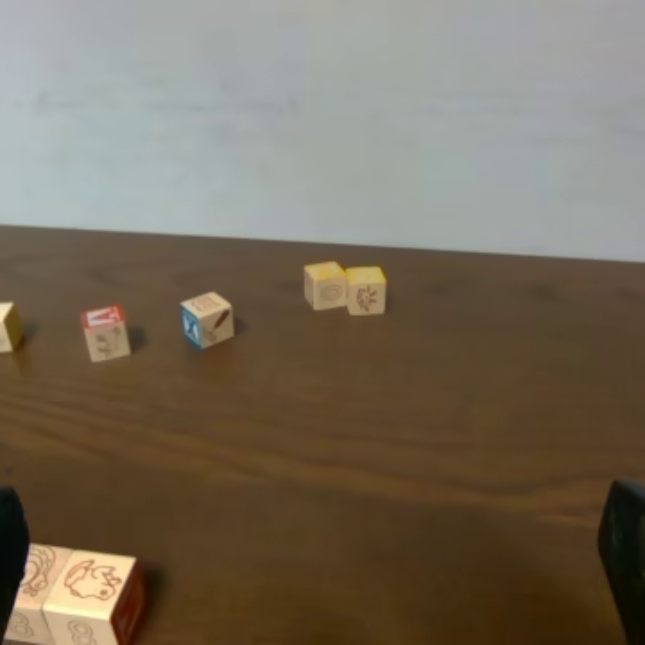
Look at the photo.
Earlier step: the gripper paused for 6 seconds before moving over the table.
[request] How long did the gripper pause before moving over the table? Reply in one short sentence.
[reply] The gripper paused for 6 seconds.
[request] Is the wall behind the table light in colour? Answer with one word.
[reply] Yes
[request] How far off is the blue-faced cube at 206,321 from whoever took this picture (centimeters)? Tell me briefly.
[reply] The blue-faced cube at 206,321 is at a depth of 43 cm.
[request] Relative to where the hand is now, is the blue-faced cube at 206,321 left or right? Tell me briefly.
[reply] The blue-faced cube at 206,321 lies to the gripper's left.
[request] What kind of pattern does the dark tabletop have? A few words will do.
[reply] Brown wood grain
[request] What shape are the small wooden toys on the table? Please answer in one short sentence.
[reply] They are cubes.
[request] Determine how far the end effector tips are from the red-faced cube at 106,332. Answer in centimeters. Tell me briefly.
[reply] From the end effector fingertips to the red-faced cube at 106,332 it is 36 cm.
